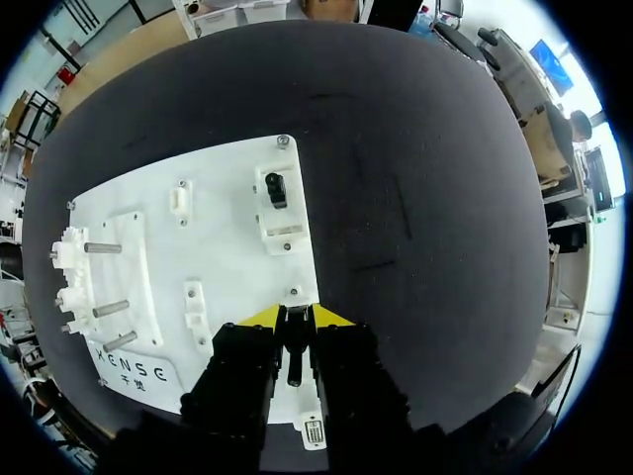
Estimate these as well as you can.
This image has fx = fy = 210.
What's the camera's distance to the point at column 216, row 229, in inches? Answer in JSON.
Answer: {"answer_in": 5.7}
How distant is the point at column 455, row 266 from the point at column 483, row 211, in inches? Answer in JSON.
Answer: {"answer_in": 3.1}
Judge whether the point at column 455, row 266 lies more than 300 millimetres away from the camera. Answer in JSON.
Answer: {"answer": false}
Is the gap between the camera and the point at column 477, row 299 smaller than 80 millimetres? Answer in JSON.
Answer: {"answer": false}
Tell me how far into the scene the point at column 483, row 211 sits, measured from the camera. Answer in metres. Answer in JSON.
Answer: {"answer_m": 0.169}
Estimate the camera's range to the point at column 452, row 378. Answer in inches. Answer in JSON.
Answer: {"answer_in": 5.9}
